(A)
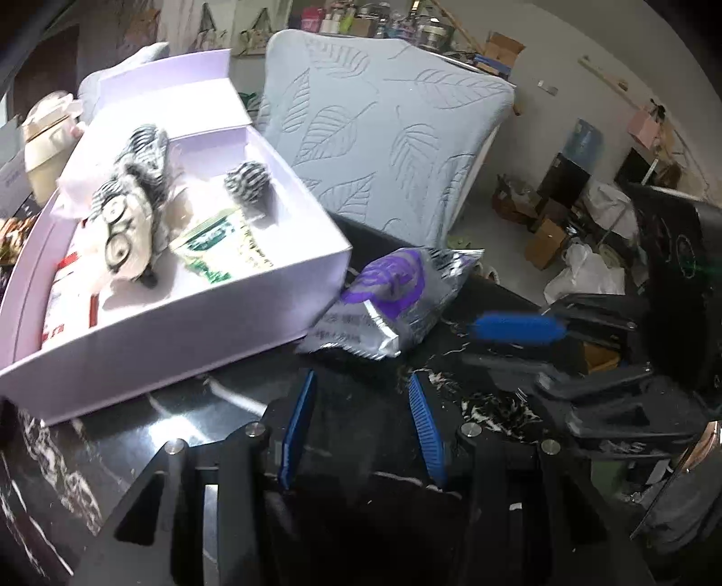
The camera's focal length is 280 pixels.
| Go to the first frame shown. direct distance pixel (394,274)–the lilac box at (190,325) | 3.9 in |
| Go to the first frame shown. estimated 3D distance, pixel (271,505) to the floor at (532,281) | 73.4 in |
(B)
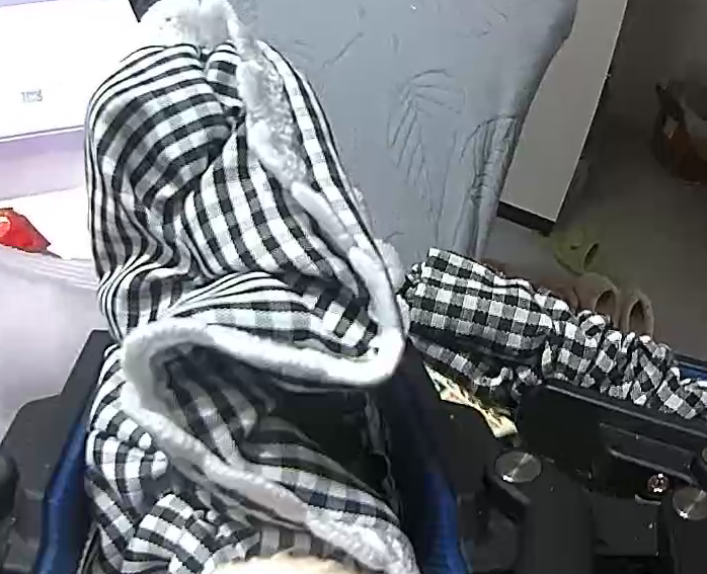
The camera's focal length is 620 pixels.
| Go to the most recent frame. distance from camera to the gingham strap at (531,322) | 5.5 in |
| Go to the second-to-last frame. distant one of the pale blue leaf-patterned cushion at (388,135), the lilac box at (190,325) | the pale blue leaf-patterned cushion |
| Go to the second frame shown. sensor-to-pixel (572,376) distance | 5.5 in |
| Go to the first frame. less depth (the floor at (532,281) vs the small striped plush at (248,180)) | the small striped plush |
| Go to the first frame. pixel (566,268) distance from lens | 54.6 in |
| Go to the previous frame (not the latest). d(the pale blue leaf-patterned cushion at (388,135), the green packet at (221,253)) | 14.3 in |
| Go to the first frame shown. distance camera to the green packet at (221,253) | 6.2 in |
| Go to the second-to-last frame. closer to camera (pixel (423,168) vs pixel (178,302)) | pixel (178,302) |
